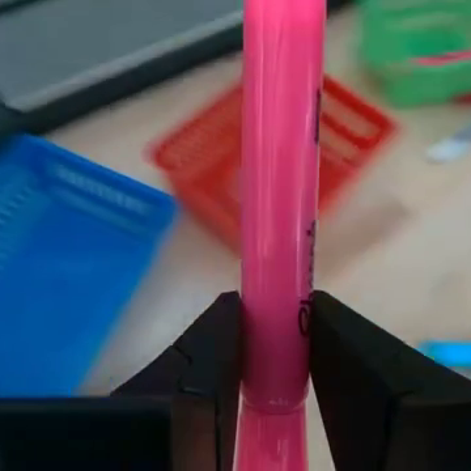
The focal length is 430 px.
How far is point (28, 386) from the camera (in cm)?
25.1
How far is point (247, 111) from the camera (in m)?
0.090
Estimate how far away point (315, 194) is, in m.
0.093
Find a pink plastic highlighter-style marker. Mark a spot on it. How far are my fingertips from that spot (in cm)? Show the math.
Where the fingertips would meet: pixel (277, 313), depth ≈ 11.0 cm
Pink plastic highlighter-style marker: pixel (283, 21), depth ≈ 8.4 cm
Ahead = object depth - fingertip depth = 8.4 - 11.0 = -2.6 cm
Right of the fingertips ≈ -0.1 cm
Down from the fingertips ≈ -6.3 cm
Total distance = sqrt(ahead^2 + right^2 + down^2) = sqrt((-2.6)^2 + (-0.1)^2 + (-6.3)^2) = 6.8 cm
